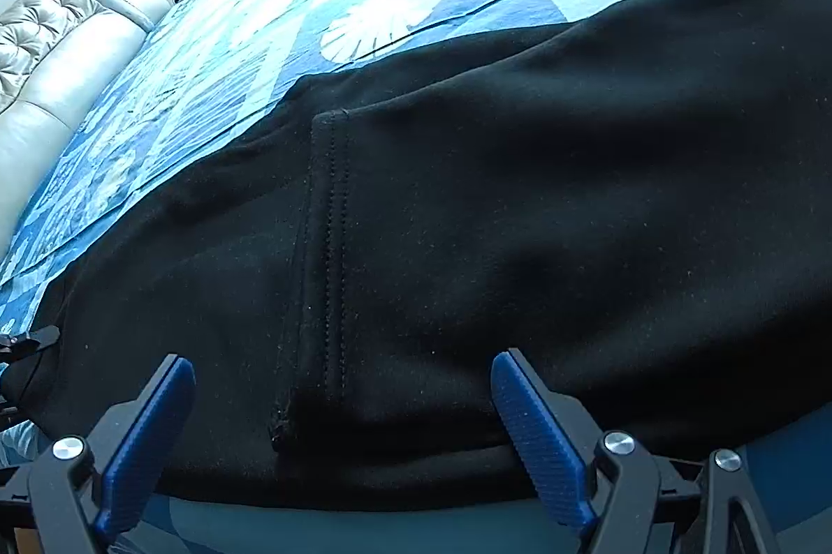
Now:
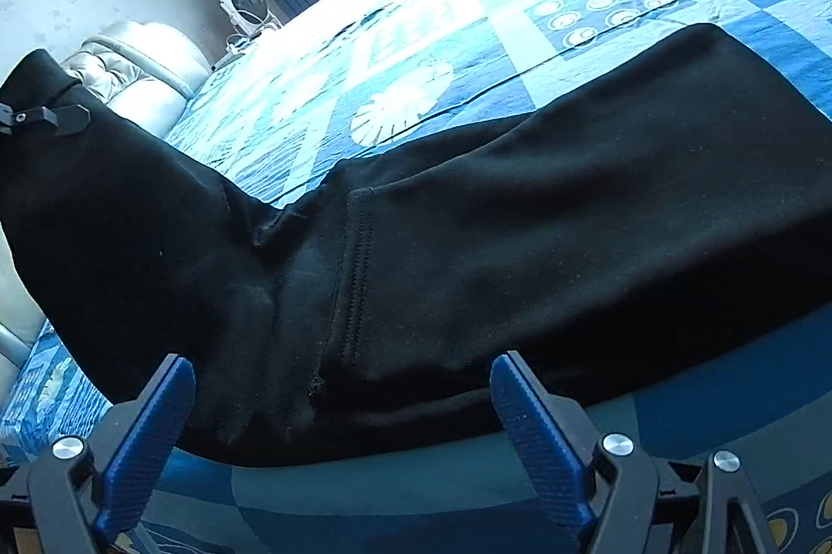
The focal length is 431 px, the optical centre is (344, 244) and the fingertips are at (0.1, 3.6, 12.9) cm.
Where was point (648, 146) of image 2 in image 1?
[760, 85]
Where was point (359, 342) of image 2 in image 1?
[345, 358]
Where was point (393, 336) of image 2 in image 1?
[396, 349]
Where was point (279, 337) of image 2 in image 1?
[223, 338]
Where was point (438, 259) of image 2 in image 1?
[457, 221]
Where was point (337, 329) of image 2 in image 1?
[311, 339]
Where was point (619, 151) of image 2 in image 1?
[722, 85]
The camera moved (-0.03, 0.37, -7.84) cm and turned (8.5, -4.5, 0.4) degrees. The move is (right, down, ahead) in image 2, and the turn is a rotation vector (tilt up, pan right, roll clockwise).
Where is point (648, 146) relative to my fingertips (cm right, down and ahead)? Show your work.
Same point in image 1: (760, 85)
Lens distortion: too large to triangulate
Estimated depth ≈ 15.1 cm
Right of the camera ≈ 13.4 cm
Down from the camera ≈ -4.3 cm
From the fingertips = (right, down, depth) - fingertips = (13.4, -4.3, 15.1) - (0.1, 3.6, 12.9) = (13.3, -7.9, 2.2) cm
Between the fingers? no
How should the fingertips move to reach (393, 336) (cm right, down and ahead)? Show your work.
Same point in image 1: (396, 349)
Lens distortion: small
Corrected for the turn = (396, 349) rotated by (-8.5, 4.5, -0.4) degrees = (435, 421)
Disparity in y = 421 - 336 = 85 px
Pixels from centre = 421 - 244 = 177 px
Depth = (focal length · move down - pixels from centre · move ahead) / disparity = (431 · 0.37 - 177 · (-7.84)) / 85 = (159.47 - (-1387.68)) / 85 = 1547.15 / 85 = 18.2 cm
Right of the camera = (x - centre x) · depth / focal length = (393 - 344) · 18.2 / 431 = 2.1 cm
Down from the camera = (y - centre y) · depth / focal length = (336 - 244) · 18.2 / 431 = 3.9 cm
From the fingertips = (right, down, depth) - fingertips = (2.1, 3.9, 18.2) - (0.1, 3.6, 12.9) = (2.0, 0.3, 5.3) cm
Between the fingers? no
